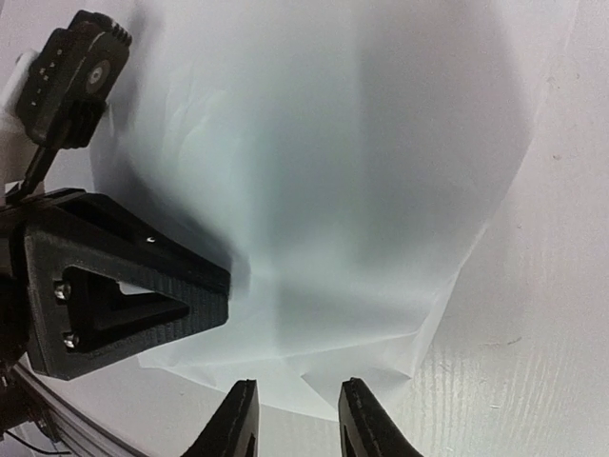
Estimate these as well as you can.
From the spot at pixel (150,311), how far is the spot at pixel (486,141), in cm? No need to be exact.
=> Roughly 15 cm.
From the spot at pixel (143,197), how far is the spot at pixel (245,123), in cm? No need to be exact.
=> Roughly 8 cm.
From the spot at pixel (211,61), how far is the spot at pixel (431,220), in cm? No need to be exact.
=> Roughly 13 cm.
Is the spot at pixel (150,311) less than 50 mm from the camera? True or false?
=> False.
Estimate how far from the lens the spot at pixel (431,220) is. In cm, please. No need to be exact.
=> Roughly 12 cm.
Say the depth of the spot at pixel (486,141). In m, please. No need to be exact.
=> Roughly 0.11 m.
